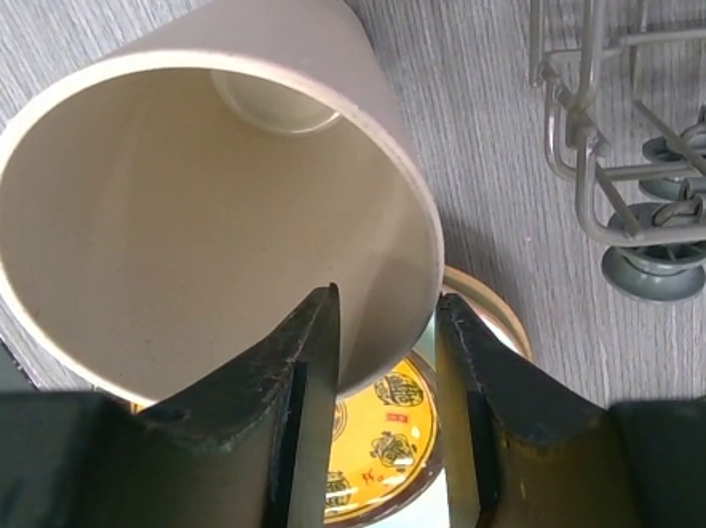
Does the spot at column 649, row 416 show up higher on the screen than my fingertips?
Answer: no
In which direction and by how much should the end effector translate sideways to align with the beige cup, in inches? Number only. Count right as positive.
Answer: -2.2
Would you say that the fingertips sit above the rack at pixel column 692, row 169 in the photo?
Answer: no
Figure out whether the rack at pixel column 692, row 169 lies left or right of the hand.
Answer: right
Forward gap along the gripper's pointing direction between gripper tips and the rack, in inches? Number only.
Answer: 1.9
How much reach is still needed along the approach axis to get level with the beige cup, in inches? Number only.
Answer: 2.4
